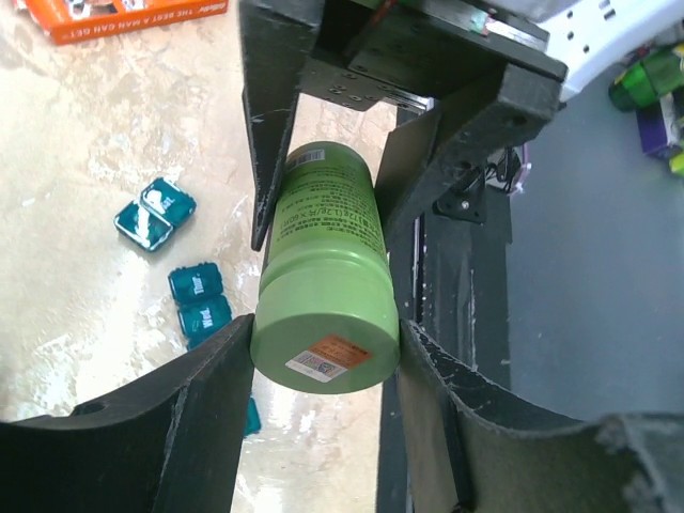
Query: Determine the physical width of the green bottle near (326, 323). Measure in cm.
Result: About 4 centimeters across.
